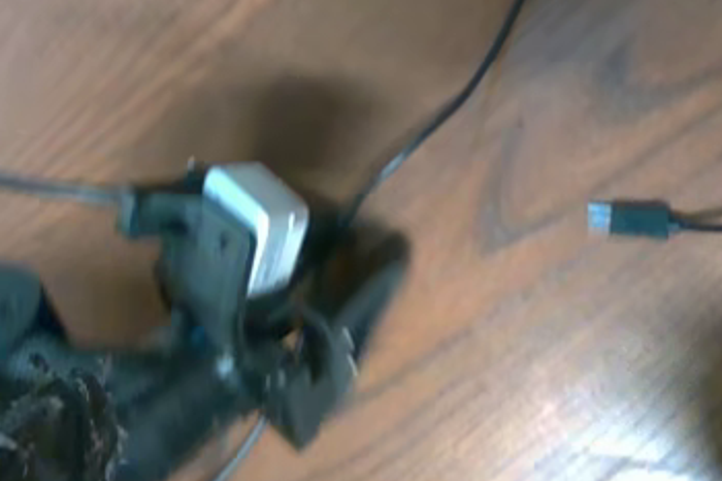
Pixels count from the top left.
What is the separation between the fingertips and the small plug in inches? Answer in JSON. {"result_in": 10.2}
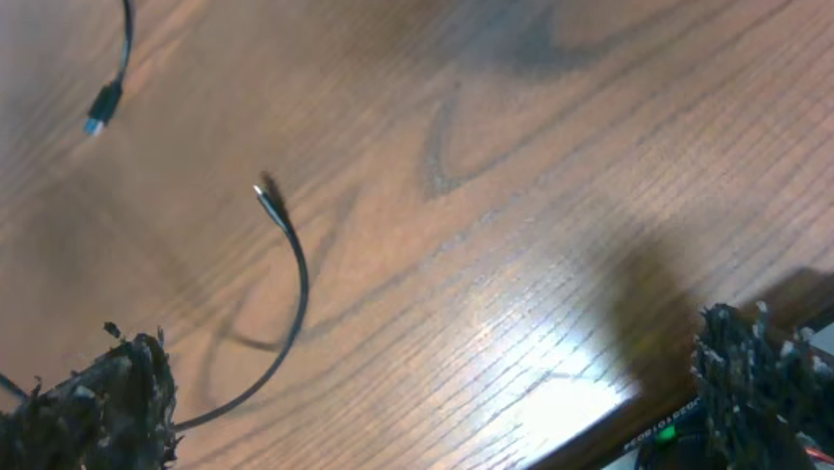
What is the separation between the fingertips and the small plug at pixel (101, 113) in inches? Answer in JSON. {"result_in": 16.5}
